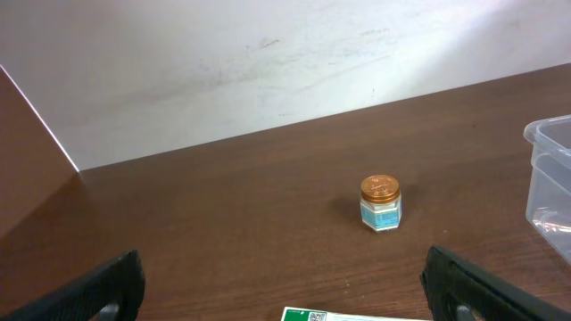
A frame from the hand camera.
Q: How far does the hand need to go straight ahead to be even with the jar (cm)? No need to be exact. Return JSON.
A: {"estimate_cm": 18}
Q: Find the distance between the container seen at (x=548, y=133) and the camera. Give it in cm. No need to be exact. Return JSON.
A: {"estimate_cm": 25}
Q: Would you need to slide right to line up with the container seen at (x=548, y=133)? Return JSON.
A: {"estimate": true}
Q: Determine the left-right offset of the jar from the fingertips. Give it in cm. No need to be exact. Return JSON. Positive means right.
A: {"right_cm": 10}
